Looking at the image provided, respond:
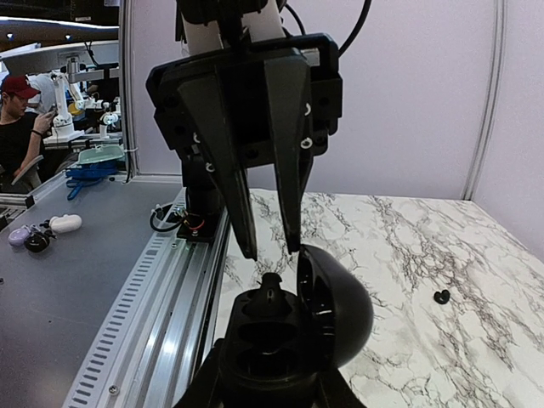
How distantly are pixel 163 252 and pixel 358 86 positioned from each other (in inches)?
23.27

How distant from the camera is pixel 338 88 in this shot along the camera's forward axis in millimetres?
150

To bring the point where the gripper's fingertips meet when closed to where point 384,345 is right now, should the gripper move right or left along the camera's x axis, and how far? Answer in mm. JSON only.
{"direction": "right", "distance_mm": 146}

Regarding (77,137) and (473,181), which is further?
(77,137)

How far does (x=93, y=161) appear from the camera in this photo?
0.754 meters

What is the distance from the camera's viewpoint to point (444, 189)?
0.798m

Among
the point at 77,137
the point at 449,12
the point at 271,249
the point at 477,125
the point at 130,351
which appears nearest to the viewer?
the point at 130,351

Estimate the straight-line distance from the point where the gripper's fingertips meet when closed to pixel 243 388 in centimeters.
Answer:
3.5

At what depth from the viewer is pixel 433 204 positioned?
700mm

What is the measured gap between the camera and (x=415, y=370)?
0.897 ft

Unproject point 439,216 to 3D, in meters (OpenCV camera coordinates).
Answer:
(0.436, 0.035, 0.643)

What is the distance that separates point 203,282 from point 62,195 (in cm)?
50.5

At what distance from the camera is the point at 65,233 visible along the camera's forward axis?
0.486m

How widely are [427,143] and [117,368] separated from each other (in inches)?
33.87

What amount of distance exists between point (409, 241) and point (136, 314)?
1.636 ft

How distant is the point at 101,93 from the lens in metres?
1.058

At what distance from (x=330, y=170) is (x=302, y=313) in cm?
71.2

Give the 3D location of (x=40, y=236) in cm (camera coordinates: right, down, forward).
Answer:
(-41.8, 6.4, 43.3)

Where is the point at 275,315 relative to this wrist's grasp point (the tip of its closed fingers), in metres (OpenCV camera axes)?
(0.002, -0.016, -0.006)

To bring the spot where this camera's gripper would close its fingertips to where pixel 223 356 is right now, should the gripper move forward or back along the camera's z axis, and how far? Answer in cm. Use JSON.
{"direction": "back", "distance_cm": 2.4}

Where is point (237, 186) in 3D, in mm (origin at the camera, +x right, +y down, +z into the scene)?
(-10, -6, 105)

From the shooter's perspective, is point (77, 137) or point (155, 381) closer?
point (155, 381)

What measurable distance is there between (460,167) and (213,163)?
0.915 meters

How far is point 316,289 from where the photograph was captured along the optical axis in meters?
0.083

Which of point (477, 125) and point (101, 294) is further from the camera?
point (477, 125)

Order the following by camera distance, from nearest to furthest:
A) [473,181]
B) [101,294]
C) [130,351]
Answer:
1. [130,351]
2. [101,294]
3. [473,181]

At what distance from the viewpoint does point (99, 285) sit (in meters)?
0.377
